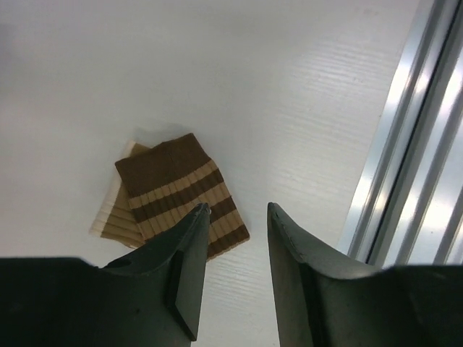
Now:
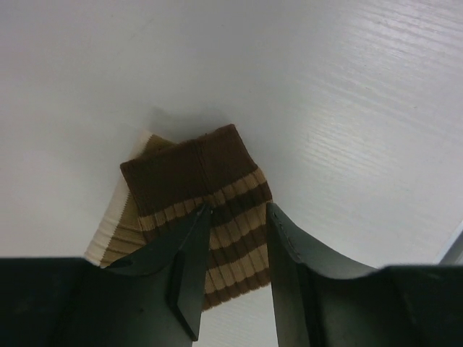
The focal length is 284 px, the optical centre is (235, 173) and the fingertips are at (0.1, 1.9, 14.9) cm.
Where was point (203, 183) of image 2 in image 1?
[174, 173]
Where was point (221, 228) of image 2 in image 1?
[189, 205]
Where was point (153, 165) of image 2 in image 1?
[138, 162]
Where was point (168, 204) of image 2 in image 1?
[150, 189]
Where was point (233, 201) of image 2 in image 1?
[196, 184]
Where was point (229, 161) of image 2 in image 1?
[190, 154]
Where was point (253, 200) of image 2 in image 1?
[210, 183]
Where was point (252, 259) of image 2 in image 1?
[214, 229]
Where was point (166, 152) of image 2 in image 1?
[147, 153]
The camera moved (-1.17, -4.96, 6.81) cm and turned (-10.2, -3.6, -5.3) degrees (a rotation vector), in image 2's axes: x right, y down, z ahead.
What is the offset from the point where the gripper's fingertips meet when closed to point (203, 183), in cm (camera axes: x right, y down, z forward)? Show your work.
Match in image 1: (174, 173)
Lens distortion: small
With the camera's turn undone = (174, 173) rotated by (10.2, 3.6, 5.3) degrees = (194, 117)
Parallax in y = 117 - 183 = -66 px
Pixels from centre = 117 - 173 = -56 px
Depth = (focal length * move down - pixels from centre * move ahead) / parallax = (284 * (-4.96) - (-56) * 6.81) / (-66) = (-1408.64 - (-381.36)) / (-66) = -1027.28 / (-66) = 15.6 cm
Right of the camera = (x - centre x) * depth / focal length = (203 - 235) * 15.6 / 284 = -1.8 cm
Down from the camera = (y - centre y) * depth / focal length = (183 - 173) * 15.6 / 284 = 0.5 cm
Offset = (right, down, depth) - fingertips = (-1.8, 0.5, 15.6) - (0.1, 1.9, 14.9) = (-1.9, -1.4, 0.7) cm
Would closing now pinch that exact spot? maybe
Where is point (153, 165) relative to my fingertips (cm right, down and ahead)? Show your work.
Match in image 1: (138, 162)
Lens distortion: small
With the camera's turn undone = (138, 162) rotated by (10.2, 3.6, 5.3) degrees = (159, 103)
Parallax in y = 103 - 165 = -62 px
Pixels from centre = 103 - 173 = -70 px
Depth = (focal length * move down - pixels from centre * move ahead) / parallax = (284 * (-4.96) - (-70) * 6.81) / (-62) = (-1408.64 - (-476.7)) / (-62) = -931.94 / (-62) = 15.0 cm
Right of the camera = (x - centre x) * depth / focal length = (153 - 235) * 15.0 / 284 = -4.3 cm
Down from the camera = (y - centre y) * depth / focal length = (165 - 173) * 15.0 / 284 = -0.4 cm
Offset = (right, down, depth) - fingertips = (-4.3, -0.4, 15.0) - (0.1, 1.9, 14.9) = (-4.4, -2.3, 0.1) cm
Would closing now pinch that exact spot? no
